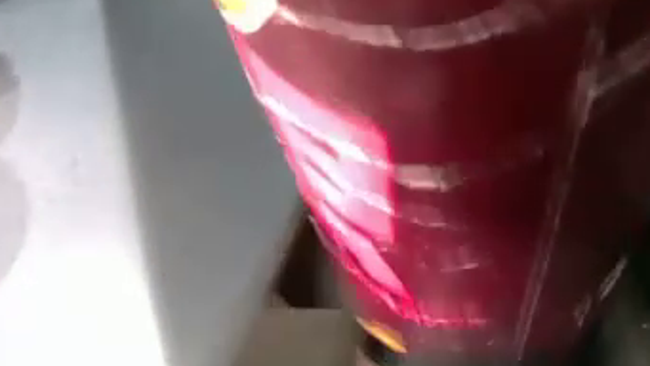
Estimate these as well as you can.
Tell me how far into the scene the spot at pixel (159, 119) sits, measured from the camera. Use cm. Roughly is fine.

25cm

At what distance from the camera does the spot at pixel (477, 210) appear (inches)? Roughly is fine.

2in

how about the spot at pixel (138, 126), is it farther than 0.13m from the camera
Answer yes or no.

Yes

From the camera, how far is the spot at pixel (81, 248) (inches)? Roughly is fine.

9in

